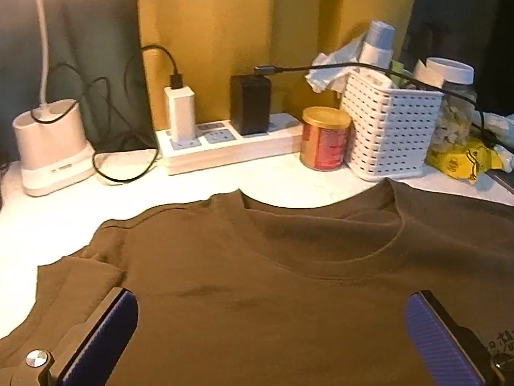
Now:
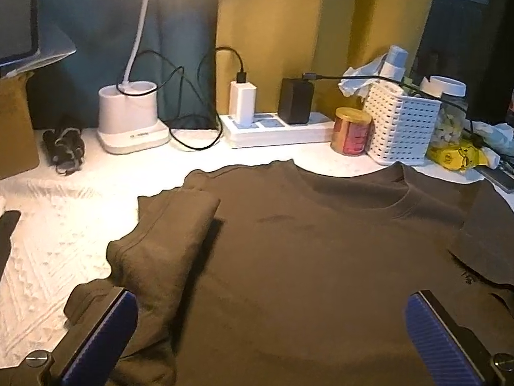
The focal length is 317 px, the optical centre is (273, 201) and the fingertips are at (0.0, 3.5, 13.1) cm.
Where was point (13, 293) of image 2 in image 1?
out of view
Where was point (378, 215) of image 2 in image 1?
[357, 268]
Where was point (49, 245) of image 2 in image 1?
out of view
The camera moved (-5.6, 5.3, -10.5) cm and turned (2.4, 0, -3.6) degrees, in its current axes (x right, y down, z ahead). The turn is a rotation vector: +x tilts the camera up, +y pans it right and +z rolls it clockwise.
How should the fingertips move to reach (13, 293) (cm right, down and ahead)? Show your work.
In image 1: out of view, so can't triangulate
Depth by eye: about 19.0 cm
Right of the camera: about -21.7 cm
Down from the camera: about 7.7 cm
Offset = (right, down, depth) - fingertips = (-21.7, 7.7, 19.0) - (0.0, 3.5, 13.1) = (-21.7, 4.2, 5.9) cm
Between the fingers? no
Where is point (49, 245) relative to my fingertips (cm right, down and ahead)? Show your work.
In image 1: out of view, so can't triangulate
Depth by eye: about 24.2 cm
Right of the camera: about -21.0 cm
Down from the camera: about 4.2 cm
Offset = (right, down, depth) - fingertips = (-21.0, 4.2, 24.2) - (0.0, 3.5, 13.1) = (-21.0, 0.7, 11.1) cm
Between the fingers? no
